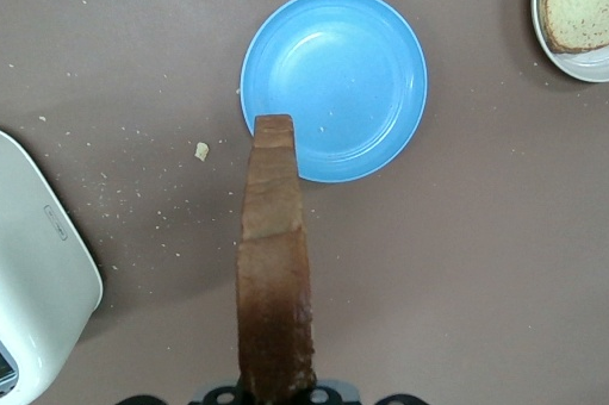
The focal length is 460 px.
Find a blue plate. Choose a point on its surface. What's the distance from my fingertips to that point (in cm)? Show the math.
Where the fingertips would meet: at (282, 360), depth ≈ 16.4 cm
Blue plate: at (335, 61), depth ≈ 48.6 cm
Forward = object depth − fingertip depth = 48.6 − 16.4 = 32.2 cm
Right of the fingertips ≈ 3.5 cm
Down from the fingertips ≈ -19.3 cm
Straight-line distance = √(forward² + right² + down²) = √(32.2² + 3.5² + (-19.3)²) = 37.7 cm
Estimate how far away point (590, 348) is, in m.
0.68
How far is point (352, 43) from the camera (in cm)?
48.2
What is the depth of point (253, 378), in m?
0.12
